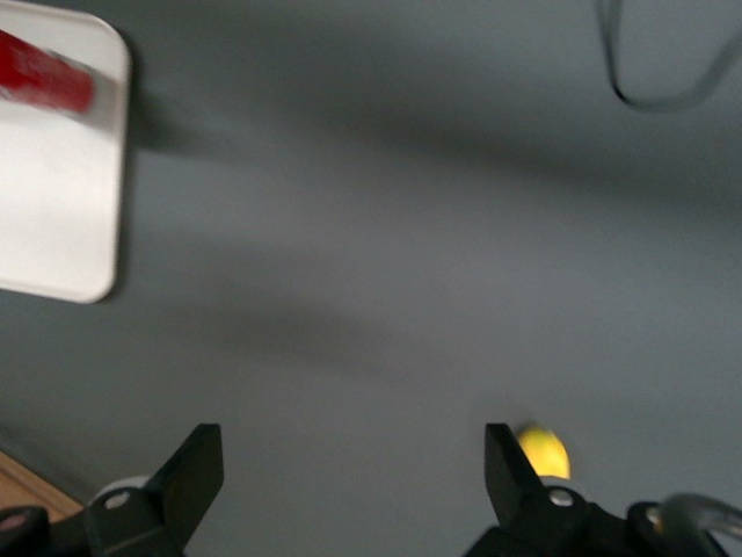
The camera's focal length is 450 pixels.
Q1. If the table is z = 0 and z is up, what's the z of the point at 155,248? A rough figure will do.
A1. 0 cm

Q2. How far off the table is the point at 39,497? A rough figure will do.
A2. 2 cm

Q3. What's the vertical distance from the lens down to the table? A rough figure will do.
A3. 44 cm

